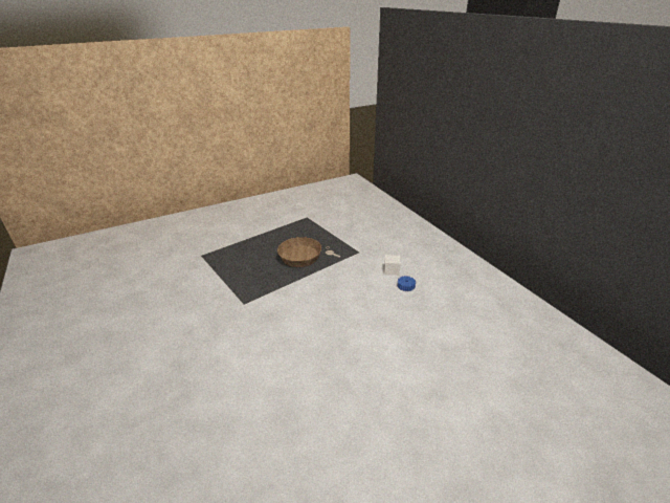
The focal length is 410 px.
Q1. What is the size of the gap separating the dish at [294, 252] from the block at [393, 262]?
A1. 17.0 cm

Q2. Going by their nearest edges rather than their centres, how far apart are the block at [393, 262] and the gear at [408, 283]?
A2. 2.3 cm

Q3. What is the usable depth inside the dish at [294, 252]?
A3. 2.2 cm

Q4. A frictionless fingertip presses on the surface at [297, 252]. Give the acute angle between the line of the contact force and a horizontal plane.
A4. 89 degrees

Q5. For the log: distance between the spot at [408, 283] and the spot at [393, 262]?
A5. 7.0 cm

